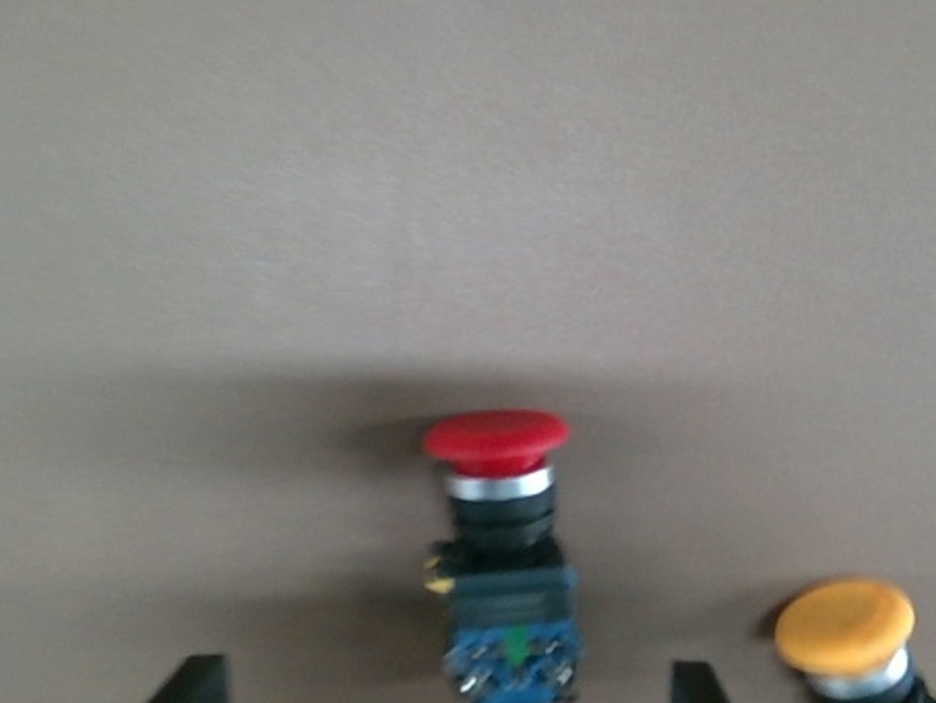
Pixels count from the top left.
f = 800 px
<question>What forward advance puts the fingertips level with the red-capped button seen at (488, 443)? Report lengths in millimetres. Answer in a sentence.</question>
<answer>Along the tool axis, the red-capped button seen at (488, 443) sits beyond the tool tip by 57 mm.</answer>
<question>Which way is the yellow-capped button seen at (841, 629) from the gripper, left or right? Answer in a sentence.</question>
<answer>To reach the yellow-capped button seen at (841, 629), the hand has to go right.</answer>
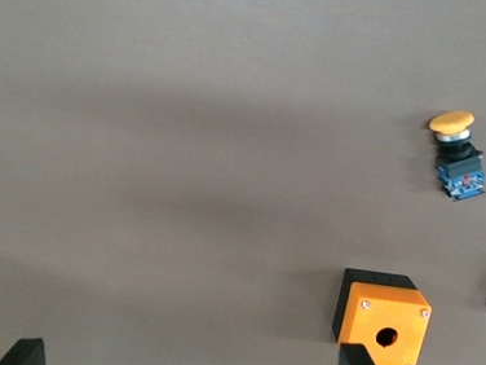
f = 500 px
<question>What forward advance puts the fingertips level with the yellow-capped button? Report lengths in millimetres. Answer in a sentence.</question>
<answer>Along the tool axis, the yellow-capped button sits beyond the tool tip by 311 mm.</answer>
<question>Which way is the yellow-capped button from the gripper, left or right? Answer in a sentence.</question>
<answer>To reach the yellow-capped button, the hand has to go right.</answer>
